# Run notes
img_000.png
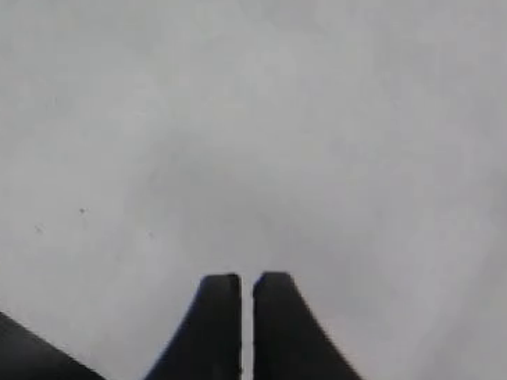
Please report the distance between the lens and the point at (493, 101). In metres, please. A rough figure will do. 0.29 meters.
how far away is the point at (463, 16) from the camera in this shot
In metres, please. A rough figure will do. 0.29 meters.
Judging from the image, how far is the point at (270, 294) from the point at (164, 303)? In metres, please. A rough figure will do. 0.22 meters.
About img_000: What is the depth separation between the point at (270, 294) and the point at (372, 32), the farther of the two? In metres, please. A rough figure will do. 0.19 meters.
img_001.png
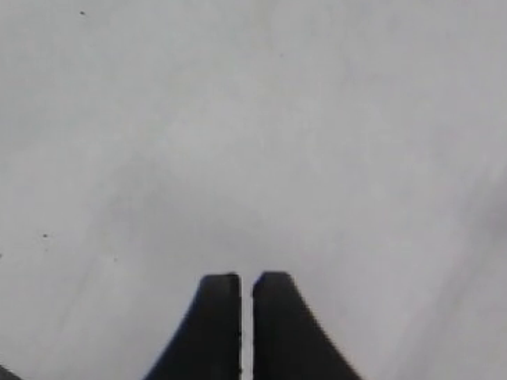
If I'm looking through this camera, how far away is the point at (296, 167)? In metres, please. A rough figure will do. 0.31 meters.
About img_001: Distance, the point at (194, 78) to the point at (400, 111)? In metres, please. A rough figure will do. 0.09 meters.
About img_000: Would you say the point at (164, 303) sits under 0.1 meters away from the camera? No.
